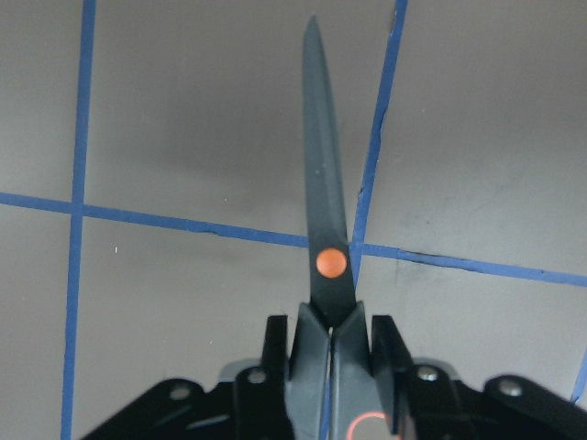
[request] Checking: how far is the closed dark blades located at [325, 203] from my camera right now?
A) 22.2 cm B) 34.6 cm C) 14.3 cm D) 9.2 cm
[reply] C) 14.3 cm
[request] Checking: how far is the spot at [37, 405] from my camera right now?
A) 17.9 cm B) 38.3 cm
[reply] B) 38.3 cm
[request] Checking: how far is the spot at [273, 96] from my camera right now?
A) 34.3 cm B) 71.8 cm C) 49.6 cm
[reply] A) 34.3 cm
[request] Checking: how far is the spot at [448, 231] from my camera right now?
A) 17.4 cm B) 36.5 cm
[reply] B) 36.5 cm
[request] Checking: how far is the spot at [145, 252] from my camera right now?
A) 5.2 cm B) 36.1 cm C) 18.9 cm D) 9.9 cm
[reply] B) 36.1 cm
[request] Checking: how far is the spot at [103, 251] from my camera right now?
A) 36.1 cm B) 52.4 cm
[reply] A) 36.1 cm
